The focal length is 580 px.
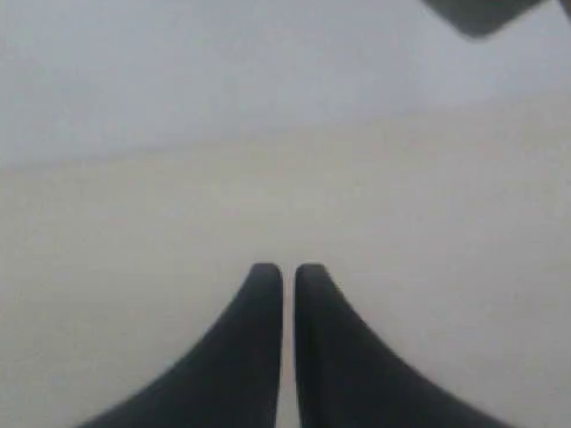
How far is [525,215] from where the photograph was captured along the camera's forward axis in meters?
0.506

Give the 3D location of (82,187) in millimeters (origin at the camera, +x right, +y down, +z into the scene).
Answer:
(-246, -33, 709)

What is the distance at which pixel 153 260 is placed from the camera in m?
0.545

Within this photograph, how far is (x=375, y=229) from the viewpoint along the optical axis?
0.525m

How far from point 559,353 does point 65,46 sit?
587 mm

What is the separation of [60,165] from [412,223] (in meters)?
0.472

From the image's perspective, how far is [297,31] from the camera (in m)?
0.642

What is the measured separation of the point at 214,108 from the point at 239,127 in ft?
0.126

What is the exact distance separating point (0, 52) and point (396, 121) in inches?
18.72

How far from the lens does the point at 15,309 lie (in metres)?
0.516

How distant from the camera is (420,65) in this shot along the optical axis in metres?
0.660

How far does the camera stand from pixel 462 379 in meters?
0.372

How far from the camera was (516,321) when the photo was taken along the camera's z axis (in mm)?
404

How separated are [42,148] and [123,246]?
25.2cm

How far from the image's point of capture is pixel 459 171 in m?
0.588

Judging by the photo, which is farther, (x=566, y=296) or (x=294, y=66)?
(x=294, y=66)

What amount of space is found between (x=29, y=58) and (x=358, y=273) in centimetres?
46.9

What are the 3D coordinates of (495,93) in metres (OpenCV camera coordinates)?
(0.249, -0.143, 0.677)

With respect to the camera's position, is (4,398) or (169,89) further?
(169,89)

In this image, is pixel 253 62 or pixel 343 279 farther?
pixel 253 62

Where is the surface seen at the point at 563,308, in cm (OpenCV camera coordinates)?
(19.3, 6.5, 40.7)
